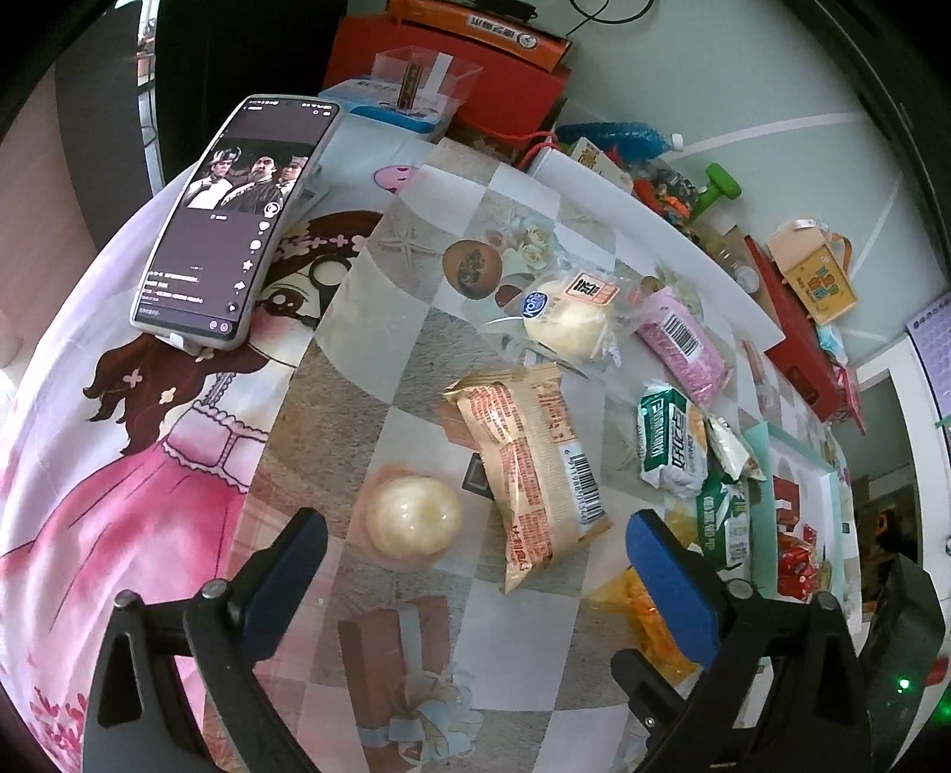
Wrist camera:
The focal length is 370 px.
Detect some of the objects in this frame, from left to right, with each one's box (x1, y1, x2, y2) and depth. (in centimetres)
1. smartphone: [130, 95, 341, 351], 13.6 cm
2. brown snack package: [443, 364, 611, 593], 14.7 cm
3. plastic wrapped bun: [520, 260, 631, 373], 18.3 cm
4. blue plastic bottle: [556, 122, 683, 165], 41.4 cm
5. pink snack package: [637, 287, 729, 408], 24.3 cm
6. green white snack package: [638, 382, 707, 497], 20.1 cm
7. green dumbbell: [691, 163, 742, 220], 42.7 cm
8. green white snack package: [696, 473, 750, 570], 20.5 cm
9. light green box: [743, 422, 845, 604], 26.6 cm

